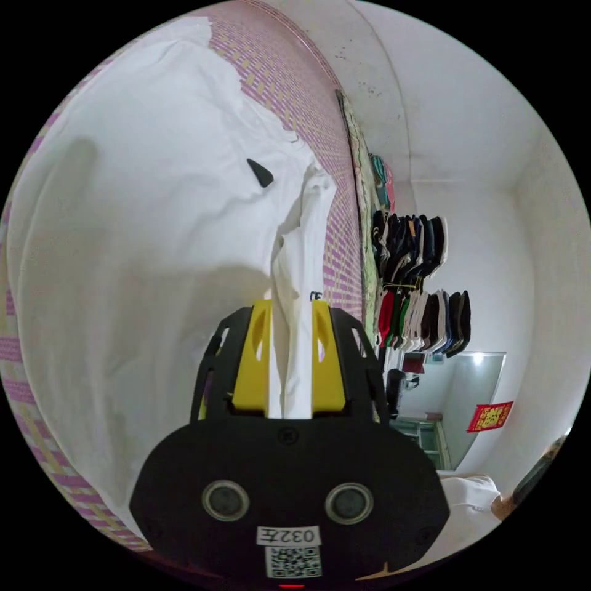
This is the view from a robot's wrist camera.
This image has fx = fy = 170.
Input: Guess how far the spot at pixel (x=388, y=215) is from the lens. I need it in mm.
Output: About 948 mm.
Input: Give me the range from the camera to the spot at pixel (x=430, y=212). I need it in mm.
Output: It's 1847 mm away.
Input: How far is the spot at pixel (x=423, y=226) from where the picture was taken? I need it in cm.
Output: It's 90.8 cm away.
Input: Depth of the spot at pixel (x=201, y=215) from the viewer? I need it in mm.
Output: Around 144 mm.
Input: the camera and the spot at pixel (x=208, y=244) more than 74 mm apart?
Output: Yes
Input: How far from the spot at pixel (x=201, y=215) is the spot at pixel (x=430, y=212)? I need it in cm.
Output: Estimated: 287.5 cm.
